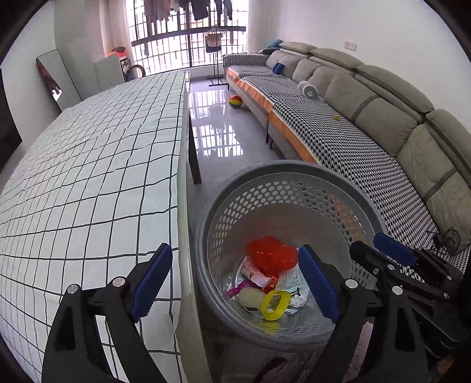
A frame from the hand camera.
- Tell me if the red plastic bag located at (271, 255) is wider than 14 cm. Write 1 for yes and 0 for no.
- 0
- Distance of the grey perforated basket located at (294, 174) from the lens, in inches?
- Approximately 11 in
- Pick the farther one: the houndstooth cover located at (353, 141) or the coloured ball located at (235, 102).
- The coloured ball
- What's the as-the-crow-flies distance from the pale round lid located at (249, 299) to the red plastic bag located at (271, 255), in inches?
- Approximately 4 in
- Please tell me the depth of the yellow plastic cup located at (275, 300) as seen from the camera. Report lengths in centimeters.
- Approximately 34 cm
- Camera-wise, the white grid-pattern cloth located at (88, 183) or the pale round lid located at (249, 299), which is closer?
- The white grid-pattern cloth
